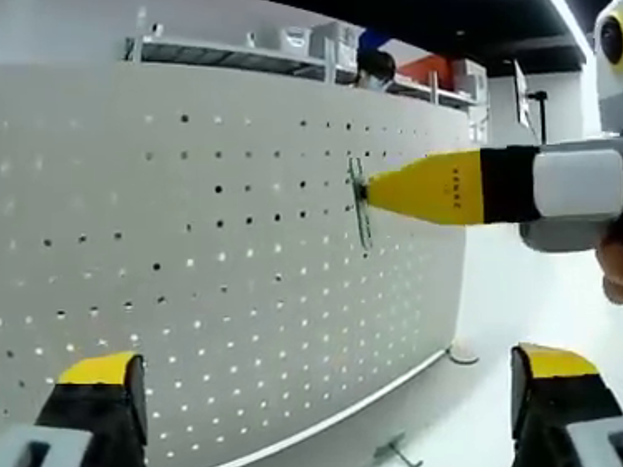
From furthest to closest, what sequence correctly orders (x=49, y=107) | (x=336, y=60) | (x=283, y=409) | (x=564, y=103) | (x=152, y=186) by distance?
(x=564, y=103), (x=336, y=60), (x=283, y=409), (x=152, y=186), (x=49, y=107)

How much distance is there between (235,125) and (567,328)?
0.649m

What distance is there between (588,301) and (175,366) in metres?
0.799

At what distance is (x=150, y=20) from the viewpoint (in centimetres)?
214.6

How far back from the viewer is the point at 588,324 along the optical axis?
50.2 cm

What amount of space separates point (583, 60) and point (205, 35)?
5207 mm

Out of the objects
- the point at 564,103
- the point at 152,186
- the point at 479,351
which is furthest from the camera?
the point at 564,103

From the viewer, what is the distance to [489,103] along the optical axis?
4.718 metres

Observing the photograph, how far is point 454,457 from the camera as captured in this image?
0.982 ft

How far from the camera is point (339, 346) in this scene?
362 millimetres

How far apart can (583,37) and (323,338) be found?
472.9 centimetres

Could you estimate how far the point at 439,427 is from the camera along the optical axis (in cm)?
35.1

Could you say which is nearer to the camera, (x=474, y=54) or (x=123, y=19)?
(x=123, y=19)

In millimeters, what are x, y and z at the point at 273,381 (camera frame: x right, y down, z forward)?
(-37, 143, 316)

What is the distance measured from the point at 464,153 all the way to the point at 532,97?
220.8 cm

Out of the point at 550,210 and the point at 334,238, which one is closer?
the point at 550,210

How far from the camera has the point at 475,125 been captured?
165.37 inches

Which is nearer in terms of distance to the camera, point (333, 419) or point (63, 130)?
point (63, 130)

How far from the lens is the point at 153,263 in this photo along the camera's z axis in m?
0.232

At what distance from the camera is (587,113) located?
3820 millimetres

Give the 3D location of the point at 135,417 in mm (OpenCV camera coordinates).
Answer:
(-48, 52, 79)

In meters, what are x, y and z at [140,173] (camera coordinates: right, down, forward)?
(-0.116, -0.038, 0.215)

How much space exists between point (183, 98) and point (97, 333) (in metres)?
0.179
